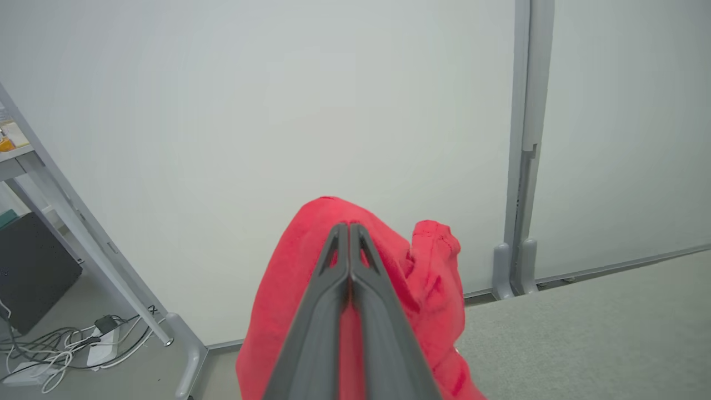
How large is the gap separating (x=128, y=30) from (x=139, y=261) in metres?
0.51

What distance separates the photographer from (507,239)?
2.319ft

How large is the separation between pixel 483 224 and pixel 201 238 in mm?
683

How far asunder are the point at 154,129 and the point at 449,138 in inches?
23.02

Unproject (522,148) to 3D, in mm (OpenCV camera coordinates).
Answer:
(363, -140, 590)

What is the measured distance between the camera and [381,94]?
51.9cm

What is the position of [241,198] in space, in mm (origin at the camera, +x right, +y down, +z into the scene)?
(-255, -29, 599)

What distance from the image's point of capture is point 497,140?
576 millimetres

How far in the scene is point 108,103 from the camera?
1.588 feet

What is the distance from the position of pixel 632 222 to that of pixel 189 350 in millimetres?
1306

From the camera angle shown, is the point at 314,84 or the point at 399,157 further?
the point at 399,157

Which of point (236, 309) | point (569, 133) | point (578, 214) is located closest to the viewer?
point (569, 133)

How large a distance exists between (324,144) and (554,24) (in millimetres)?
475

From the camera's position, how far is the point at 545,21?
1.555ft

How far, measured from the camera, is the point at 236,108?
51.0cm

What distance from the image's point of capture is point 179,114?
505 mm

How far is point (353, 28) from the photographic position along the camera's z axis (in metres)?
0.47

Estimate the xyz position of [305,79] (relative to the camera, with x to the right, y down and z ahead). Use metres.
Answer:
(-0.095, -0.244, 0.497)

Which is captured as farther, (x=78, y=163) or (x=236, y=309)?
(x=236, y=309)

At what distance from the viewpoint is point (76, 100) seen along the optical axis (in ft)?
1.56

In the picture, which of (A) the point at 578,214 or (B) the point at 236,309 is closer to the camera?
(A) the point at 578,214

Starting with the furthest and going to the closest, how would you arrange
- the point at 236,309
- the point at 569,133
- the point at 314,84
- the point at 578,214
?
the point at 236,309 → the point at 578,214 → the point at 569,133 → the point at 314,84

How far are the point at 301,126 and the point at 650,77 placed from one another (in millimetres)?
712
